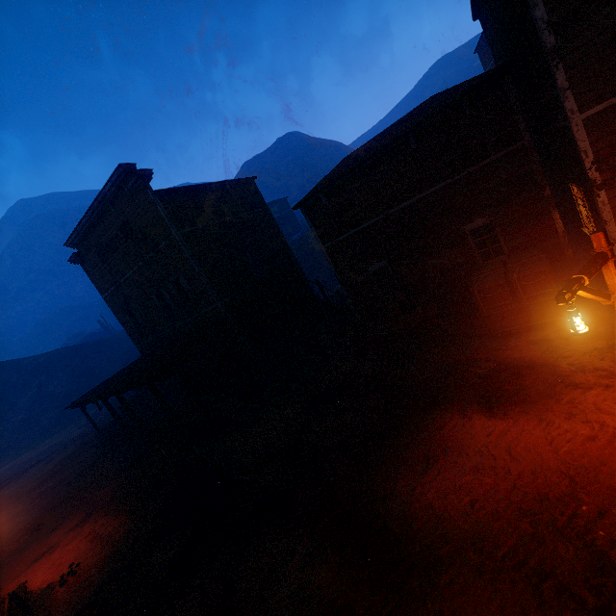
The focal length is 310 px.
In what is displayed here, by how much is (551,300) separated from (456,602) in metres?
7.98

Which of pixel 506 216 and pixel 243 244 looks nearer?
pixel 506 216

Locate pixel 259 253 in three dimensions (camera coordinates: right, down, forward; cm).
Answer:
(-305, -341, 1933)

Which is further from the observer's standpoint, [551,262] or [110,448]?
[110,448]

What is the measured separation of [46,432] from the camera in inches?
1614

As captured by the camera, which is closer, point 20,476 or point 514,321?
point 514,321

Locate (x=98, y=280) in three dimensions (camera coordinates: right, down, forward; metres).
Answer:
(-13.84, -1.81, 20.36)

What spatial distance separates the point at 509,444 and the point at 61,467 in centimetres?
2880

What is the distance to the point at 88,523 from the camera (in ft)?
40.7

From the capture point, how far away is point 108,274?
19.5 m

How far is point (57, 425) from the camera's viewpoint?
41562 mm

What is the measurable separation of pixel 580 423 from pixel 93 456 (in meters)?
25.8

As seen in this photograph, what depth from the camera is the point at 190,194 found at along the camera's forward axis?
1644 centimetres

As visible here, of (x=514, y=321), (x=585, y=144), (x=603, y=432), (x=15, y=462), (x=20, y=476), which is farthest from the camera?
(x=15, y=462)

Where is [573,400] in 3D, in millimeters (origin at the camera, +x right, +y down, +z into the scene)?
(5552, 1945, 6449)

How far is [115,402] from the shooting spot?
112 feet

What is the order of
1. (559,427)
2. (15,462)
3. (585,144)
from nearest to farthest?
(559,427) < (585,144) < (15,462)

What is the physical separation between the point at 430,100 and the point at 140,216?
1413cm

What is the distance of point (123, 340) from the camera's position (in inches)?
2240

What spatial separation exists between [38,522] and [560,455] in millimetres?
21622

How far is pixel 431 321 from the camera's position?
35.5 ft

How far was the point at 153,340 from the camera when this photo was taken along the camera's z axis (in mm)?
20281

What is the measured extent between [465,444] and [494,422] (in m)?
0.86
